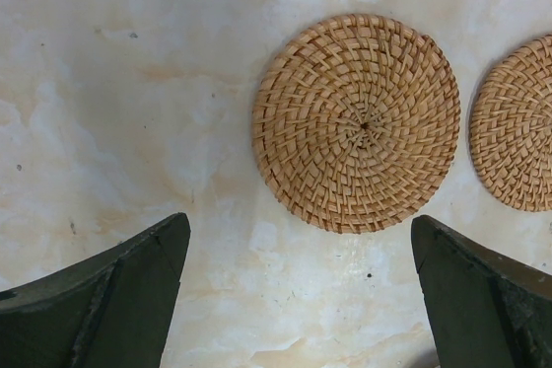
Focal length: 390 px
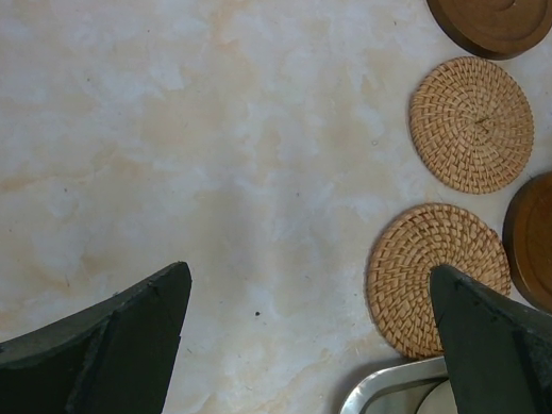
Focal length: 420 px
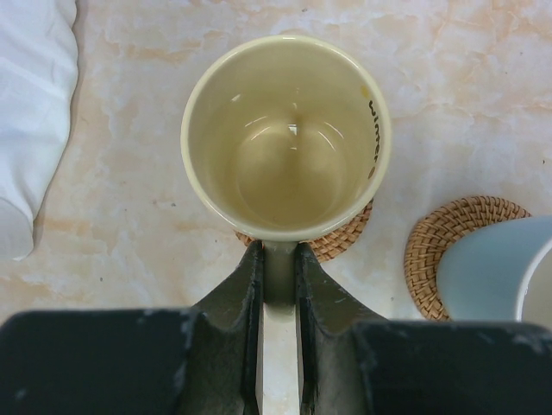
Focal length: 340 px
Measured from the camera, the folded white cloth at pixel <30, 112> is 24.3 cm away.
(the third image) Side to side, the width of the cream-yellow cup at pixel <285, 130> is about 7.1 cm.
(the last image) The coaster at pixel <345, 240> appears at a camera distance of 23.2 cm.
